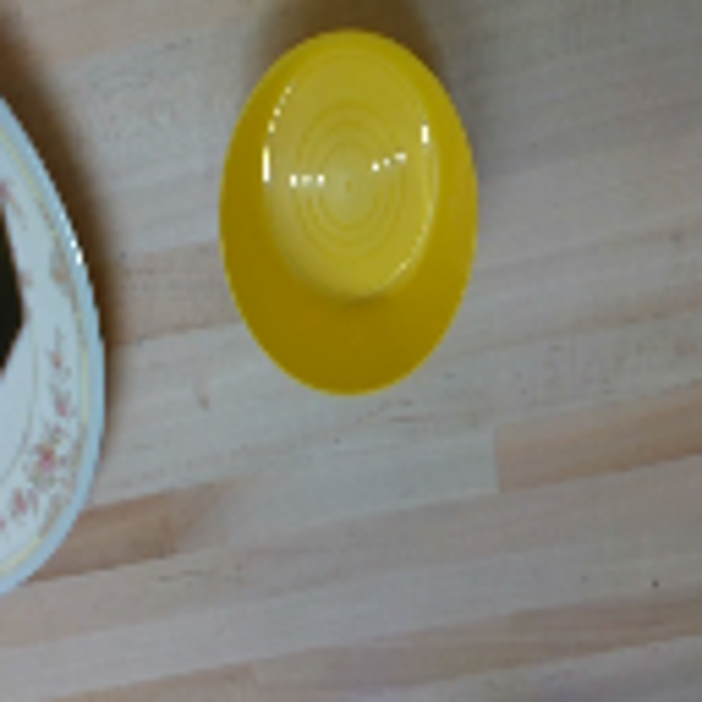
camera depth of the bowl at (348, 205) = 35.4 centimetres
